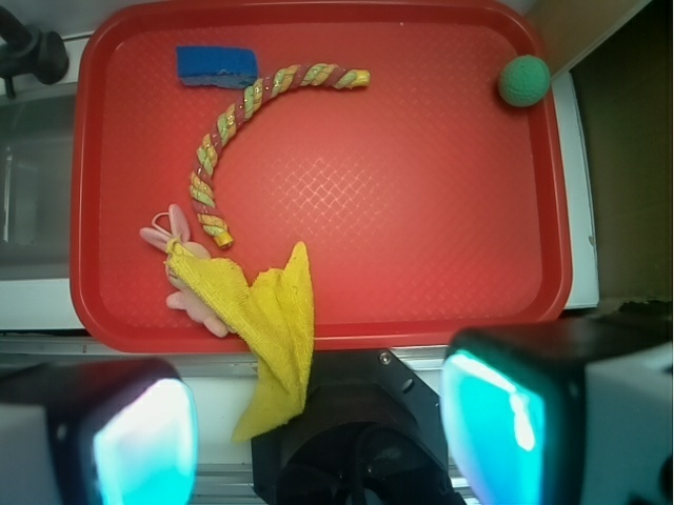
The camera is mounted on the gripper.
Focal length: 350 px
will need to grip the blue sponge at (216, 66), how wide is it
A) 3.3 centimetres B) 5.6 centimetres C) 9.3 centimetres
A)

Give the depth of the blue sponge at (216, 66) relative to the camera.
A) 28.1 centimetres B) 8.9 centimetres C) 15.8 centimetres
A)

